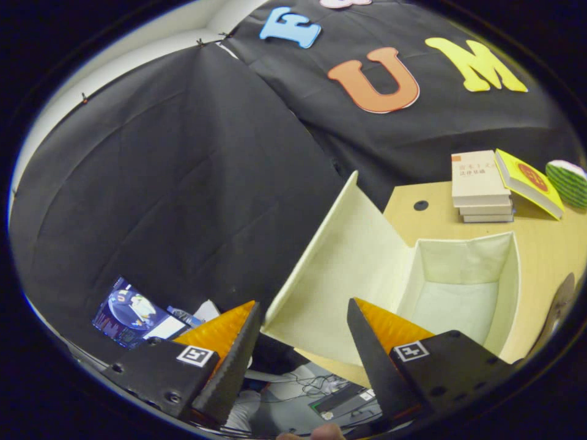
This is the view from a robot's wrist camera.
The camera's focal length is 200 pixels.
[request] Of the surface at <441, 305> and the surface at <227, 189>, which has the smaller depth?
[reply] The surface at <441, 305>
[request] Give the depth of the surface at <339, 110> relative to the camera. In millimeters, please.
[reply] 706 millimetres
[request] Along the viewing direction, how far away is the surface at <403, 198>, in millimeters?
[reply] 683 millimetres
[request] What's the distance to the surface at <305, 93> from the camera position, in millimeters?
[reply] 718 millimetres
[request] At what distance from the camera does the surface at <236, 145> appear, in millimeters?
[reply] 782 millimetres
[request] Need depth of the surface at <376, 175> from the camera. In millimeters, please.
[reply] 875 millimetres
